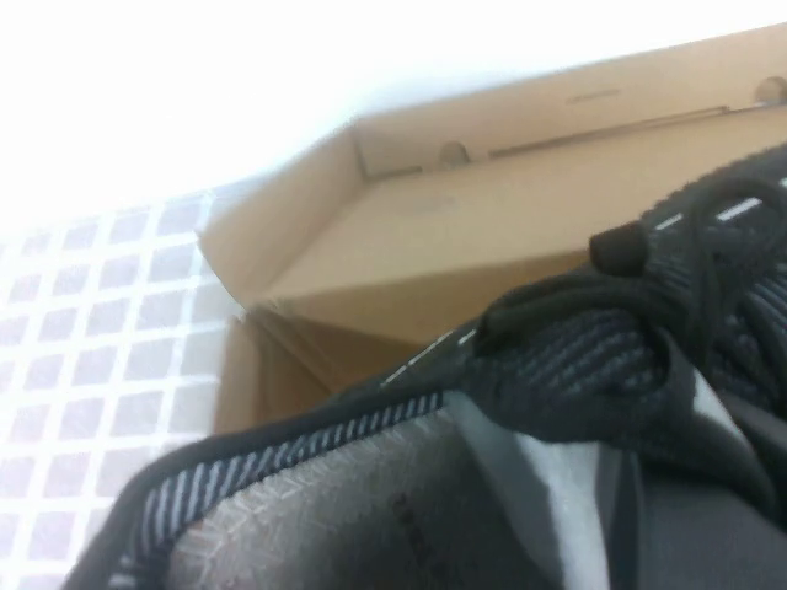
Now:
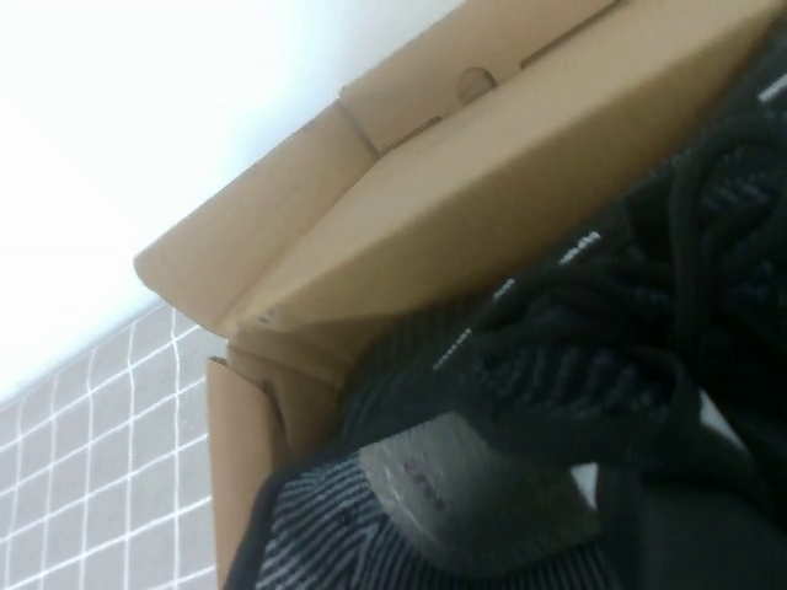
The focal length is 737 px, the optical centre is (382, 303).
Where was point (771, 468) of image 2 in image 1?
on the gripper
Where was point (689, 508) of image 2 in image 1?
on the gripper
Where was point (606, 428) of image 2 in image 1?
on the gripper
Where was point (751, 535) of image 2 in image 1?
on the gripper
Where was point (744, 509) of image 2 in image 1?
on the gripper
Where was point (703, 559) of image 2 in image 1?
on the gripper
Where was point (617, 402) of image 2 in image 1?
on the gripper
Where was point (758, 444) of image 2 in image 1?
on the gripper
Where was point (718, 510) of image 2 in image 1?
on the gripper
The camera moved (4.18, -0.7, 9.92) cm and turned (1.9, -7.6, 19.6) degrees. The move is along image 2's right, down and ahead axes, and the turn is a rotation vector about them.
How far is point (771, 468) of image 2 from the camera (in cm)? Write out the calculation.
Match in image 1: it moves with the camera, so can't triangulate
Depth: about 9.1 cm
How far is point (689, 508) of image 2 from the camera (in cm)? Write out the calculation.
Match in image 1: it moves with the camera, so can't triangulate
Depth: about 8.0 cm
